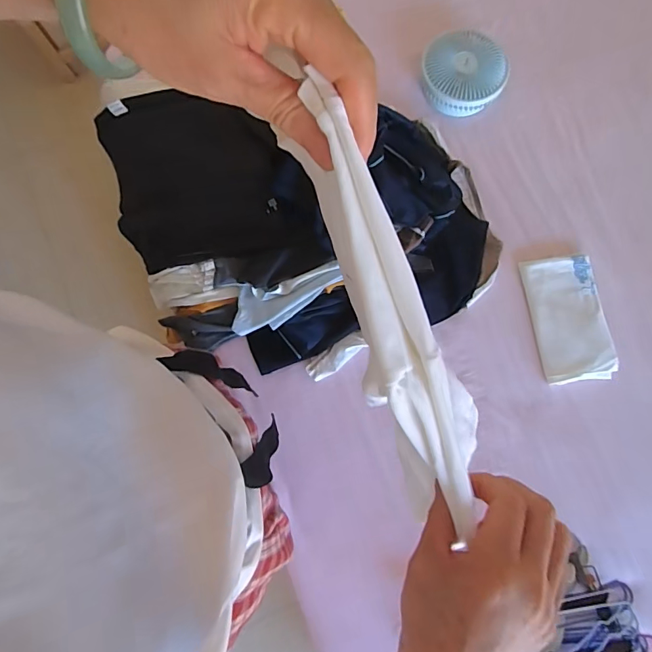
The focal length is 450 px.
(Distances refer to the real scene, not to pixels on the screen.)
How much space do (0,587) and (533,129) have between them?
118.1 centimetres

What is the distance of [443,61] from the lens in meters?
0.952

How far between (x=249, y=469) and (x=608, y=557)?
808 millimetres

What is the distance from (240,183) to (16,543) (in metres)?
0.833

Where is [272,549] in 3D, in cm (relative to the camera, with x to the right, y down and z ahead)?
(-5.3, 22.1, 44.3)

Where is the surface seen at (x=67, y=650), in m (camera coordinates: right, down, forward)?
(-0.100, 0.126, 0.175)

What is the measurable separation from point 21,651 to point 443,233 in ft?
2.994

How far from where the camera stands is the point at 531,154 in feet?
3.395

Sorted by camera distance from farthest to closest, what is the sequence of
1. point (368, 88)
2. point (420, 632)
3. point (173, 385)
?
point (173, 385), point (420, 632), point (368, 88)

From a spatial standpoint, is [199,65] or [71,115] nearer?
[199,65]

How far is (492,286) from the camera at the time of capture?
90.0 centimetres

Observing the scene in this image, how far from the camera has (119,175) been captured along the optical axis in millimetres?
987

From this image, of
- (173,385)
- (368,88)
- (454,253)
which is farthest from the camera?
(454,253)

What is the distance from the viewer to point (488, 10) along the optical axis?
1010 millimetres

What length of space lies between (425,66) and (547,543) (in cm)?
97.4

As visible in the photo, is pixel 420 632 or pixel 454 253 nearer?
pixel 420 632

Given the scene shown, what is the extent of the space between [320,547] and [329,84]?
0.822m

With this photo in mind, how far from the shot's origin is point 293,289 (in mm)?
859

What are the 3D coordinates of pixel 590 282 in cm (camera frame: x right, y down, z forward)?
(53.1, -8.8, 90.4)

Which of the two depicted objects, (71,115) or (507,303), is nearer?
(507,303)

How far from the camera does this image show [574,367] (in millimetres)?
856

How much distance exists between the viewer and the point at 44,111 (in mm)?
1586

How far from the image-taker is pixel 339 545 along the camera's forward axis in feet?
2.673
